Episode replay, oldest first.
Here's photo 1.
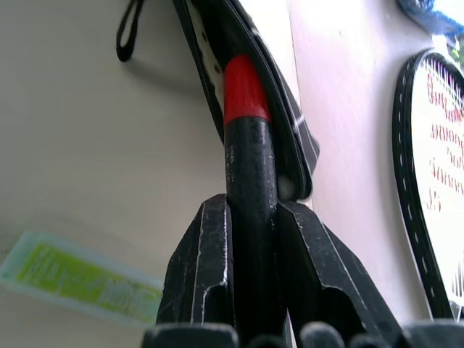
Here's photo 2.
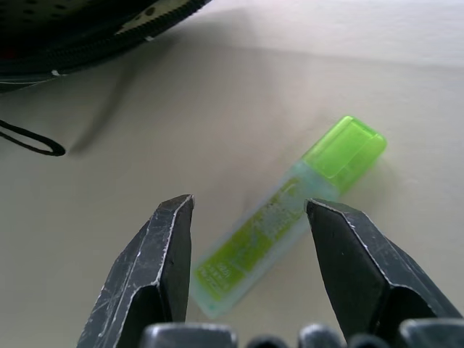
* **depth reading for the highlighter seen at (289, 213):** 13 centimetres.
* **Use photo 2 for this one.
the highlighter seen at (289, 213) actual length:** 11 centimetres.
